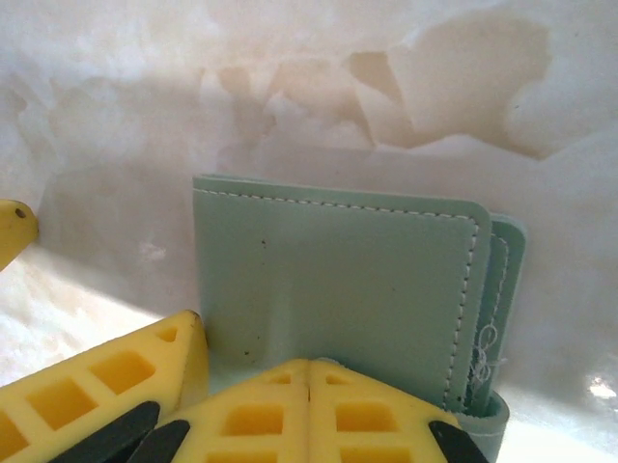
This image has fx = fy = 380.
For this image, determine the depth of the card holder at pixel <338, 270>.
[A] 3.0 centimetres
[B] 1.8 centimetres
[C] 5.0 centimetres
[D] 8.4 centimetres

D

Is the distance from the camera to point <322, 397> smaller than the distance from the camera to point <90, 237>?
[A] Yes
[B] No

A

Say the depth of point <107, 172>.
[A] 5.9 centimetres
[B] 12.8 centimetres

B

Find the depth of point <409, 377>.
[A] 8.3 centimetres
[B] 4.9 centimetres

A

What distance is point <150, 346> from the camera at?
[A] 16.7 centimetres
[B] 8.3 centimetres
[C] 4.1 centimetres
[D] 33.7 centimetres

B

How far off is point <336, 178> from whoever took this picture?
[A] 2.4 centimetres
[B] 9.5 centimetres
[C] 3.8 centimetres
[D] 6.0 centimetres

B

